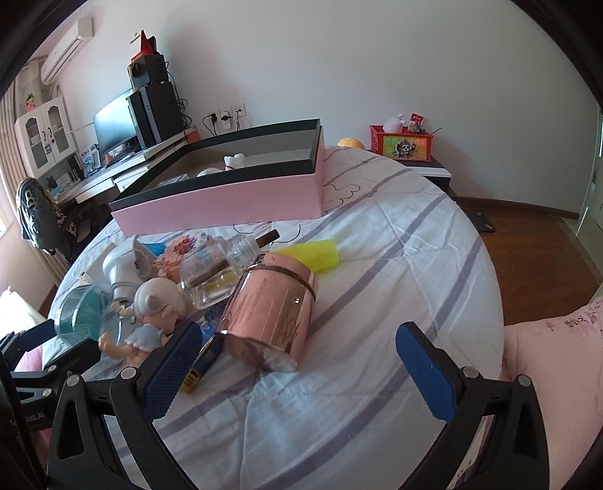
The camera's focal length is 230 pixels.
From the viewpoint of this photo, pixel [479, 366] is 9.1 cm away.
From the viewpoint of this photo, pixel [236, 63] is 97.8 cm away.
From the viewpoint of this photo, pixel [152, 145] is 103.3 cm away.
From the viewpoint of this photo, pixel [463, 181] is 129.9 cm away.
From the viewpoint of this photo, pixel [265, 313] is 10.3 cm away.
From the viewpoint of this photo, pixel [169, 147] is 106.3 cm away.
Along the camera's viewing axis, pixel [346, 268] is 16.5 cm out.
